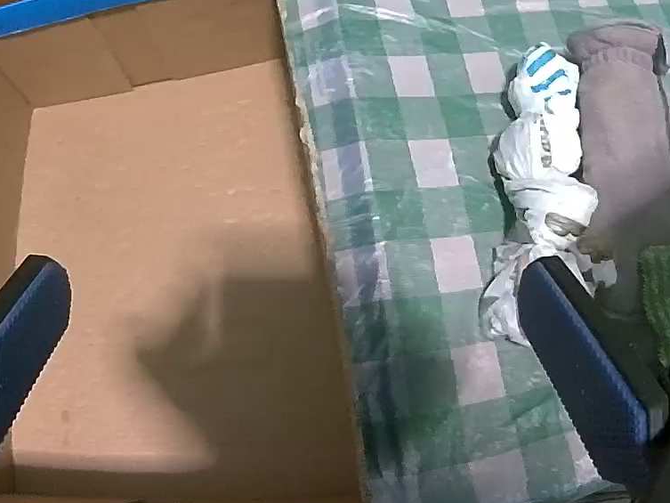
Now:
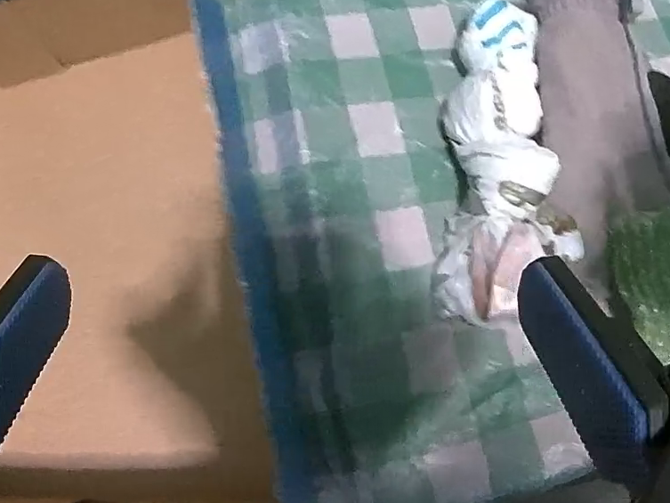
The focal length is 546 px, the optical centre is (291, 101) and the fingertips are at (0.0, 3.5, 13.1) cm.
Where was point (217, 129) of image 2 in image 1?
[313, 152]
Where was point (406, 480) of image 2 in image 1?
[451, 485]
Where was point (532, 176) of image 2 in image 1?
[574, 210]
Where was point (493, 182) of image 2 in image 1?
[540, 213]
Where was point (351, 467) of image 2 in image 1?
[402, 472]
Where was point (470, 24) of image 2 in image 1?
[521, 70]
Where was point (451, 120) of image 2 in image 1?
[502, 158]
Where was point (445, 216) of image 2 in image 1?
[493, 245]
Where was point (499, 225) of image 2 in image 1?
[545, 253]
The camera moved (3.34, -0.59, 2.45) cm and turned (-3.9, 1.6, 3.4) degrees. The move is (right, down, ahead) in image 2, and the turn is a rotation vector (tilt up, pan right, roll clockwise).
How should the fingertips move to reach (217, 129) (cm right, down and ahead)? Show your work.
In image 1: (313, 152)
Lens distortion: small
With the camera's turn undone = (313, 152) rotated by (3.9, -1.6, -3.4) degrees = (300, 114)
Parallax in x = 300 - 217 = 83 px
Pixels from centre = 300 - 291 = 9 px
Depth = (focal length * move right - pixels from centre * move ahead) / parallax = (546 * 3.34 - 9 * 2.45) / 83 = (1823.64 - 22.05) / 83 = 1801.59 / 83 = 21.7 cm
Right of the camera = (x - centre x) * depth / focal length = (217 - 291) * 21.7 / 546 = -2.9 cm
Down from the camera = (y - centre y) * depth / focal length = (129 - 101) * 21.7 / 546 = 1.1 cm
From the fingertips = (right, down, depth) - fingertips = (-2.9, 1.1, 21.7) - (0.0, 3.5, 13.1) = (-2.9, -2.4, 8.6) cm
Would closing now pinch that exact spot? no
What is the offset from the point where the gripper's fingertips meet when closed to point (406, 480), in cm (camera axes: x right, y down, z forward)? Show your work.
In image 1: (451, 485)
Lens distortion: too large to triangulate
Depth ~ 22.3 cm
Right of the camera ~ 5.8 cm
Down from the camera ~ 19.2 cm
From the fingertips = (right, down, depth) - fingertips = (5.8, 19.2, 22.3) - (0.0, 3.5, 13.1) = (5.8, 15.7, 9.2) cm
Would closing now pinch that exact spot? no
